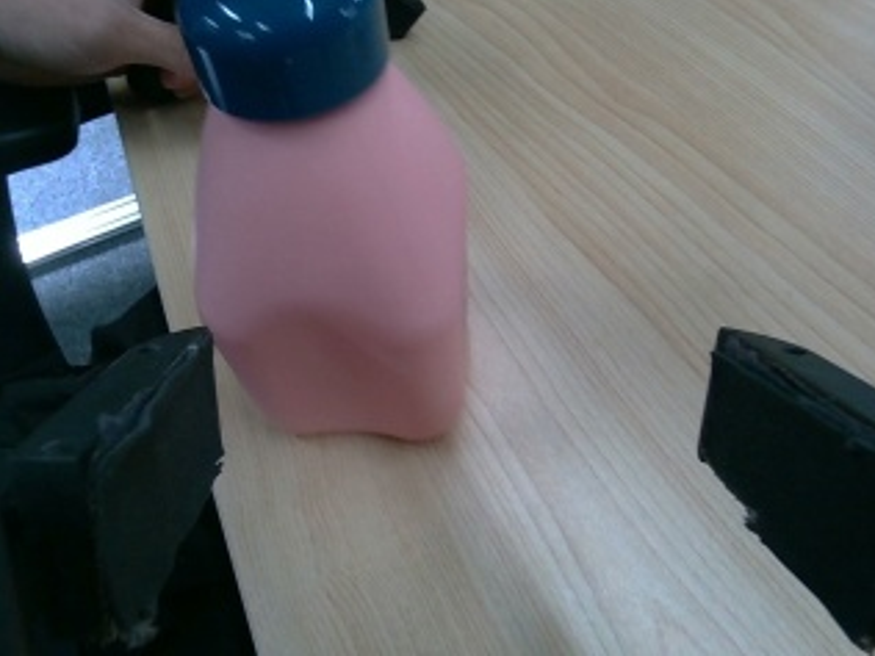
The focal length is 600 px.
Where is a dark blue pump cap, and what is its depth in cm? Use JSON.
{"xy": [286, 48], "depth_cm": 10.1}
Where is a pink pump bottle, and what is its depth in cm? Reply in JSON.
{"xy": [330, 267], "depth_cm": 12.9}
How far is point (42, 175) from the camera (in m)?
1.36
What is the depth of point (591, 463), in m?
0.18
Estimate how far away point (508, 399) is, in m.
0.20
